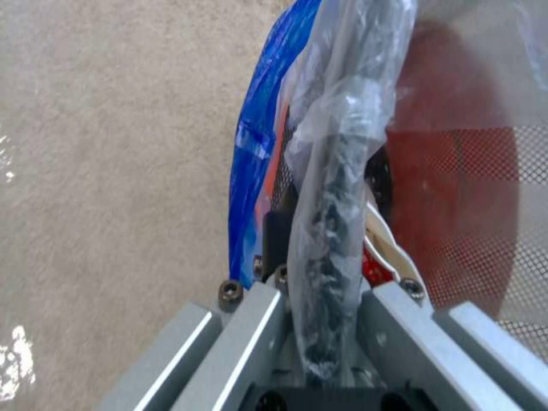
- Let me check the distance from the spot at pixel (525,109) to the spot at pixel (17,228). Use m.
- 0.514 m
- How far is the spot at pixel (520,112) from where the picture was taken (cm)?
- 17.3 cm
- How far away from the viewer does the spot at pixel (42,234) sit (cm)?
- 35.5 cm
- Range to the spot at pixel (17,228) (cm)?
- 34.7 cm
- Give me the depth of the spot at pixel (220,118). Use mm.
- 440 mm
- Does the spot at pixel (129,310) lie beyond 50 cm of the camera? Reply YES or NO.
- NO
